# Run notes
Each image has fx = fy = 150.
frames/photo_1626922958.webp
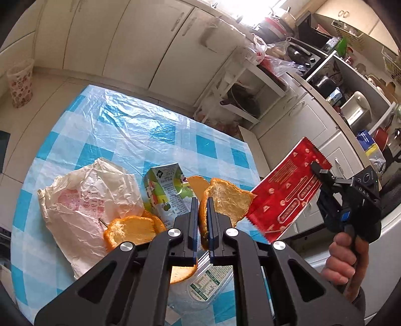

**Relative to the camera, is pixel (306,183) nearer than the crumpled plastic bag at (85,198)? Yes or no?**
No

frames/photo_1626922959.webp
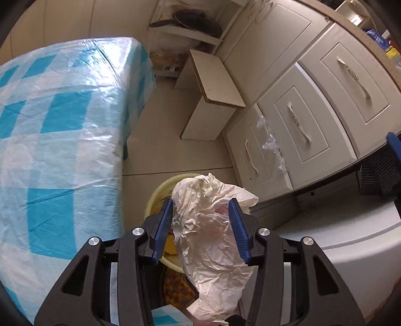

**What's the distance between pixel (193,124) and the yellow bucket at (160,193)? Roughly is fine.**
37 cm

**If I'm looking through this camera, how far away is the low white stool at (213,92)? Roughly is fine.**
49 cm

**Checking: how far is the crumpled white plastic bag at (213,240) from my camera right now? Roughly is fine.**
10 cm

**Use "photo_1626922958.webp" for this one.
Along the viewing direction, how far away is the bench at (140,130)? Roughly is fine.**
28 cm

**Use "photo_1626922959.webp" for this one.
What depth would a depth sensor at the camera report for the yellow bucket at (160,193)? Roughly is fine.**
30 cm

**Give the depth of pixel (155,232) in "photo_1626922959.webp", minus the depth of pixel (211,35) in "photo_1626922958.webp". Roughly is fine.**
-53 cm

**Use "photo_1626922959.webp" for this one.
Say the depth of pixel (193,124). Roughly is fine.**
60 cm

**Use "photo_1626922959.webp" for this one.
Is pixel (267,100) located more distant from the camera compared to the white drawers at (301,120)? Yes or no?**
Yes

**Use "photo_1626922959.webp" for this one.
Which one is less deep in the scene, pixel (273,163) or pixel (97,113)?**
Pixel (97,113)

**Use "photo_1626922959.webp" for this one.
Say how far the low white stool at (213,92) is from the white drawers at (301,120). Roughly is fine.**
30 cm

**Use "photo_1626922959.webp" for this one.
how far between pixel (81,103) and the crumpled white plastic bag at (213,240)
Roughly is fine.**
18 cm

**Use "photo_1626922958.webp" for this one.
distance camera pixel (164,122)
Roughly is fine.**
33 cm

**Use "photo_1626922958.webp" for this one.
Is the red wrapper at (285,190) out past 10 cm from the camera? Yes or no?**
Yes

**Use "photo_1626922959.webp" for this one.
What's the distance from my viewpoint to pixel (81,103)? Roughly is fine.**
12 cm

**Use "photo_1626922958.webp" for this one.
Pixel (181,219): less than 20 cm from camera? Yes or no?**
Yes

